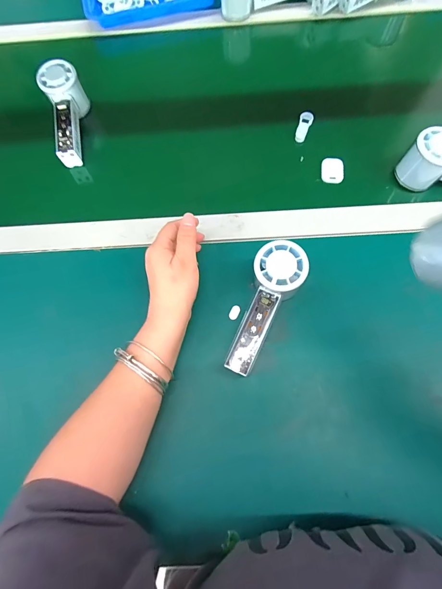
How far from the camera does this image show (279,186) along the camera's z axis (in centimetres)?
59.6

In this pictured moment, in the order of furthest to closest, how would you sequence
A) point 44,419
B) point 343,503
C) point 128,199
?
point 128,199 → point 44,419 → point 343,503

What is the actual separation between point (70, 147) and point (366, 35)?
577mm

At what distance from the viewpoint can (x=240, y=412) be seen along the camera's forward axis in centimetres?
35.5

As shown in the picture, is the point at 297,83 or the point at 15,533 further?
the point at 297,83

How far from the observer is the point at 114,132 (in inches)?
21.13

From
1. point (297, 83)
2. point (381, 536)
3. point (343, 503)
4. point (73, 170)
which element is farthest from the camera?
point (297, 83)

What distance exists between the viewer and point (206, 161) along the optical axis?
0.58 m

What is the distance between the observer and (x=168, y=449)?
32.5 centimetres

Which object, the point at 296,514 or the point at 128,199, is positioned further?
the point at 128,199

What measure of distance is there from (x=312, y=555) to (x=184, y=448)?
6.00 inches

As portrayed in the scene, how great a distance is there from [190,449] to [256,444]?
74mm

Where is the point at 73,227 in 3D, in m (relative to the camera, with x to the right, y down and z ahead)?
(-0.202, -0.093, 0.428)

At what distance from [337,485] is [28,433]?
353 mm

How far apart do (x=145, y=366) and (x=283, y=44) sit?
0.66 metres

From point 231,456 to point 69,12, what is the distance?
85.1 cm

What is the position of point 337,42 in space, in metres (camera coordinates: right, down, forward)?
(0.222, -0.477, 0.591)

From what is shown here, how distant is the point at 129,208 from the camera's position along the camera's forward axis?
22.38 inches

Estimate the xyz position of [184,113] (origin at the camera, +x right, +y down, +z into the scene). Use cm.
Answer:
(-6.8, -34.0, 58.7)

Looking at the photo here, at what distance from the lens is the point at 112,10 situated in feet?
1.88

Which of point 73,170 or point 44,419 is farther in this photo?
point 73,170

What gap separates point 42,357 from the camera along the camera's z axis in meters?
0.40

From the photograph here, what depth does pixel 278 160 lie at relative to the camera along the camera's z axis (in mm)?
577
